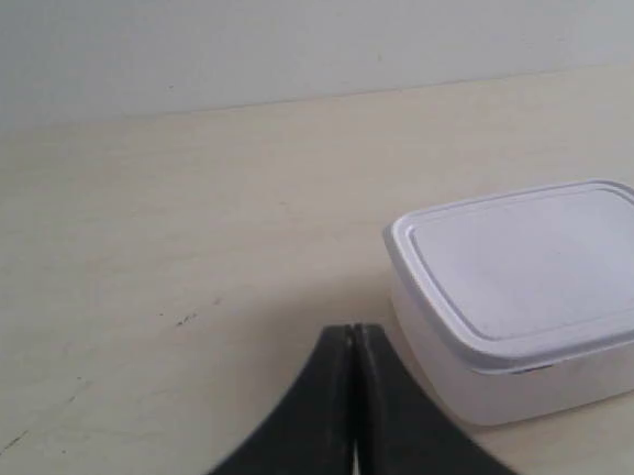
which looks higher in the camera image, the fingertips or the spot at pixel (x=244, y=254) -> The spot at pixel (x=244, y=254).
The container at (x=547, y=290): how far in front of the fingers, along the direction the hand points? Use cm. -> 16.7 cm.
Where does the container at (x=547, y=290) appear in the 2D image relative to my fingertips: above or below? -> Above.
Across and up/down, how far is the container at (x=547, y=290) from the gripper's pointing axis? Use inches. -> Right 4.3 in and down 2.8 in.
